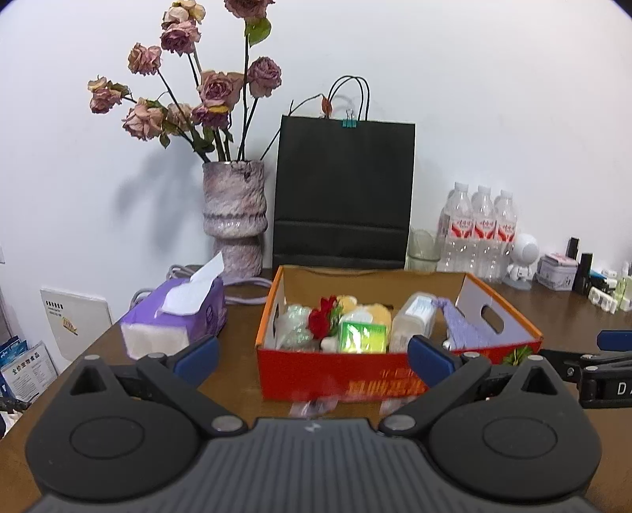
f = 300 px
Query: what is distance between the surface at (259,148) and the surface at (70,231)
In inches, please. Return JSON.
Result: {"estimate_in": 26.3}
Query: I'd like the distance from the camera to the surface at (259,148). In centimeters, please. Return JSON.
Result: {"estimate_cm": 59.8}
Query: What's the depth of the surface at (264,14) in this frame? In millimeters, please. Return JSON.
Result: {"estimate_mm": 297}
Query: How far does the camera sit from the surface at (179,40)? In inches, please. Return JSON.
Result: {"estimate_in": 12.0}
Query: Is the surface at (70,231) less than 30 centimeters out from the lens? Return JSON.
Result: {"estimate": false}
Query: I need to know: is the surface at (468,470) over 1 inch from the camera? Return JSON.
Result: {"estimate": true}
